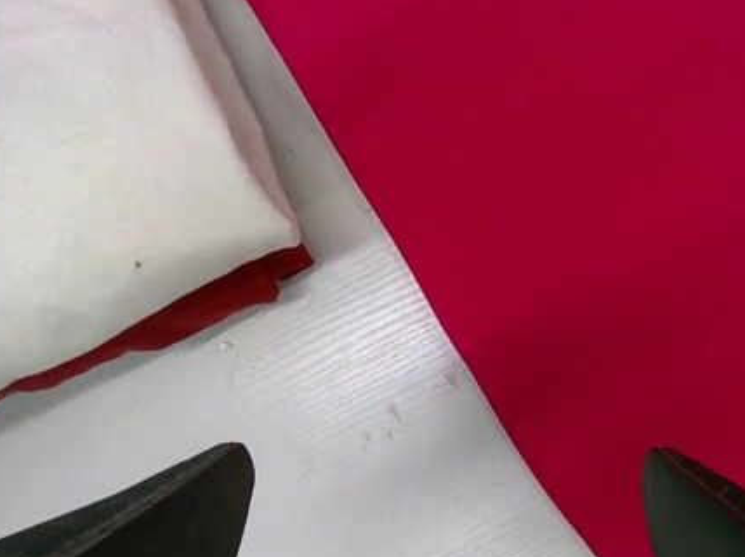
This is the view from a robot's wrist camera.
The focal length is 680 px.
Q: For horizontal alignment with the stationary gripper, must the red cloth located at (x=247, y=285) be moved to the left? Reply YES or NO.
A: NO
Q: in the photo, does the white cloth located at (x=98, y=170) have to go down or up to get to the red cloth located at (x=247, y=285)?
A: down
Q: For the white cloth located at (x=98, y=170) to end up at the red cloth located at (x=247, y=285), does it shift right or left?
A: right
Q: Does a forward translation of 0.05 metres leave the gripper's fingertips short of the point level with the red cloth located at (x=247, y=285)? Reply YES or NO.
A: YES
